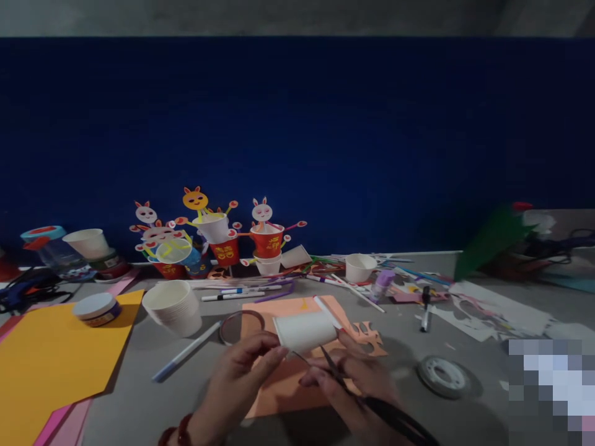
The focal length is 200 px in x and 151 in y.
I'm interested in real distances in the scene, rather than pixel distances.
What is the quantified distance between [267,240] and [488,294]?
511 mm

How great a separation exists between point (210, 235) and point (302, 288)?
0.884 ft

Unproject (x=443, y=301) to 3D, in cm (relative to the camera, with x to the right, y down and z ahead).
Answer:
(31.1, 22.4, 44.9)

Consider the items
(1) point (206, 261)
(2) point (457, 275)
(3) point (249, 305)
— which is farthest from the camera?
(2) point (457, 275)

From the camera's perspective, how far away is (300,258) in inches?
20.10

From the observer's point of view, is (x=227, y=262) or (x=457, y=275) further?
(x=457, y=275)

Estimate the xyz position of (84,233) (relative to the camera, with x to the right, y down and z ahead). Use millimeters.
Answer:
(-499, 33, 422)

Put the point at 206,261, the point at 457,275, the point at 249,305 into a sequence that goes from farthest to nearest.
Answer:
the point at 457,275 → the point at 206,261 → the point at 249,305

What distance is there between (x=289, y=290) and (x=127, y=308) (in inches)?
13.79

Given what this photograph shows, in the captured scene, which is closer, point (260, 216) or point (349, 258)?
point (260, 216)

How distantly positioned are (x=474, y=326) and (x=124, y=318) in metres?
0.679

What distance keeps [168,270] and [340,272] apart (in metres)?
0.437

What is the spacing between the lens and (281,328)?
258 millimetres

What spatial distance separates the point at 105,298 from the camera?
350 mm

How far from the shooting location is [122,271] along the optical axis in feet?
1.562

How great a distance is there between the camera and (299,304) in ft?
1.376

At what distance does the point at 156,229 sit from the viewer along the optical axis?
0.330 meters

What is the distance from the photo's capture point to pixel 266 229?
451 mm

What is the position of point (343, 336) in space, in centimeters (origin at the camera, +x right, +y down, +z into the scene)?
(6.1, 20.3, 26.8)

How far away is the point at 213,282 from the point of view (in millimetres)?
465

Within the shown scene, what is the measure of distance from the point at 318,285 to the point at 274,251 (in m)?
0.156

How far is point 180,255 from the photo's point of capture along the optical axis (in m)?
0.418
